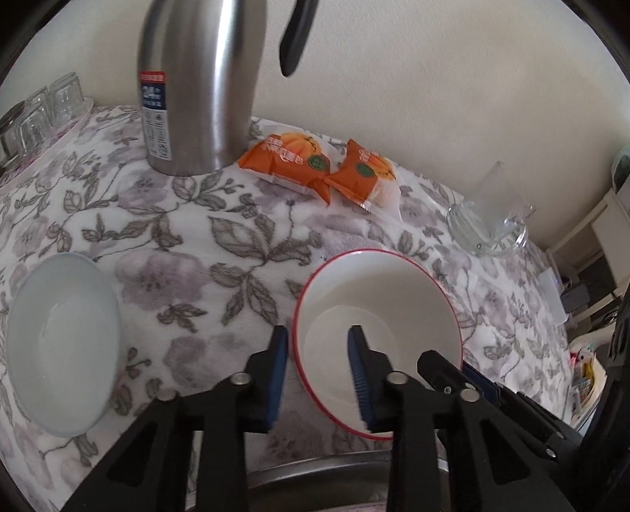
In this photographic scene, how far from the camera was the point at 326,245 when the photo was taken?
0.698 ft

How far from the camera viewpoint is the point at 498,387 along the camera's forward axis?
0.11 metres

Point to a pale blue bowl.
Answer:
(61,347)

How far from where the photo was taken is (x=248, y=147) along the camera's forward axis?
10.50 inches

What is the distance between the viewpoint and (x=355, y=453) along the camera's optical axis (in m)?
0.09

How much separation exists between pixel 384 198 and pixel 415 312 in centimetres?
11.9

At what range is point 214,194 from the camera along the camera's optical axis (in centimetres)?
21.5

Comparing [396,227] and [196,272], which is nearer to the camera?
[196,272]

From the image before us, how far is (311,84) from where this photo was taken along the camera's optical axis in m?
0.29

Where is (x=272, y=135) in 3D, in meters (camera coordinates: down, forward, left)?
(-0.119, 0.219, 0.041)

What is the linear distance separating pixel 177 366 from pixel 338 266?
0.13 m

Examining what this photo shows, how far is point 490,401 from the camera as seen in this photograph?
101 mm

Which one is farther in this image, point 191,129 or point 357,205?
point 357,205

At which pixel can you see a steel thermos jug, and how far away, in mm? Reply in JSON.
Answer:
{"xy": [197, 83], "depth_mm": 147}

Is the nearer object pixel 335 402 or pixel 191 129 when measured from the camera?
pixel 335 402

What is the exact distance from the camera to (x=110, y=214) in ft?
0.56

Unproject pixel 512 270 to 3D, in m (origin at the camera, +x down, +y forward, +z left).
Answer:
(0.018, 0.303, -0.321)

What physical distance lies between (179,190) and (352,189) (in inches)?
6.66

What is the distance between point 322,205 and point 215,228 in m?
0.10
